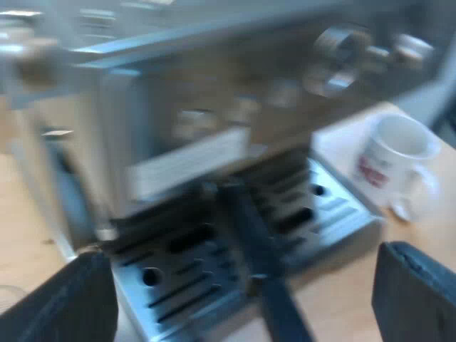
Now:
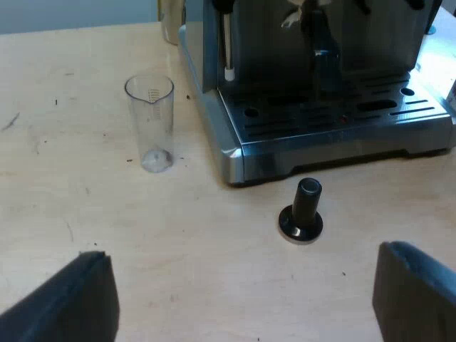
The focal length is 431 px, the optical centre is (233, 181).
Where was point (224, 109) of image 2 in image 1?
[112, 280]
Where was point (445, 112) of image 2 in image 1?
[369, 213]
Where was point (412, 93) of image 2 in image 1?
[326, 192]
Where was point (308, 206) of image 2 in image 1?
out of view
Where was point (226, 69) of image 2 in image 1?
[106, 229]
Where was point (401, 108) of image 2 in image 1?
[322, 219]
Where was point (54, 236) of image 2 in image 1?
out of view
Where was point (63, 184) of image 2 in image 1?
out of view
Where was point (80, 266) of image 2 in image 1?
on the gripper
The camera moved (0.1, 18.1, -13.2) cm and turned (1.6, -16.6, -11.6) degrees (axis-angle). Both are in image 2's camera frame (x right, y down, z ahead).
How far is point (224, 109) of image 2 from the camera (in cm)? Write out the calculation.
Same point in image 1: (112, 280)
Lens distortion: small
Corrected for the turn = (112, 280) rotated by (-1.6, 16.6, 11.6) degrees = (221, 275)
Parallax in y = 275 - 109 = 166 px
Pixels from centre = 275 - 181 = 94 px
Depth = (focal length * move down - pixels from centre * move ahead) / parallax = (431 * 18.1 - 94 * (-13.2)) / 166 = (7801.1 - (-1240.8)) / 166 = 9041.9 / 166 = 54.5 cm
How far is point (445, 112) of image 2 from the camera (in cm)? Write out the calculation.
Same point in image 1: (369, 213)
Lens distortion: small
Corrected for the turn = (369, 213) rotated by (-1.6, 16.6, 11.6) degrees = (512, 276)
Parallax in y = 276 - 112 = 164 px
Pixels from centre = 276 - 181 = 95 px
Depth = (focal length * move down - pixels from centre * move ahead) / parallax = (431 * 18.1 - 95 * (-13.2)) / 164 = (7801.1 - (-1254)) / 164 = 9055.1 / 164 = 55.2 cm
